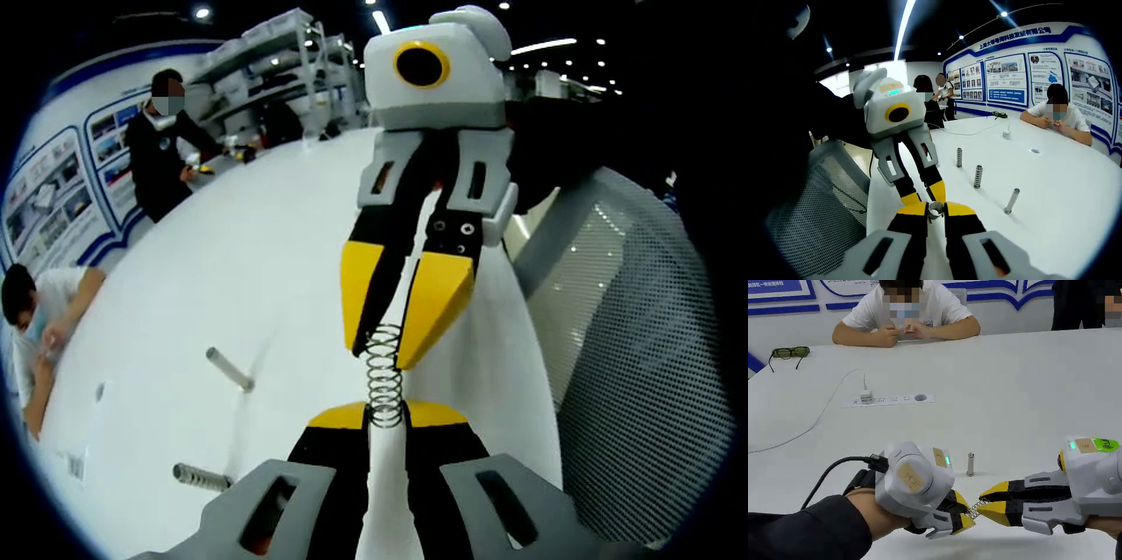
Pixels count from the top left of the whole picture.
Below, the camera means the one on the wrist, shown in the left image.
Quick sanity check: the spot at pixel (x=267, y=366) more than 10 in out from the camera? No.
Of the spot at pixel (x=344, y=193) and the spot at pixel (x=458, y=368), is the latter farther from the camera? No.
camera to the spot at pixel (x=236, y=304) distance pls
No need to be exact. 11 in.
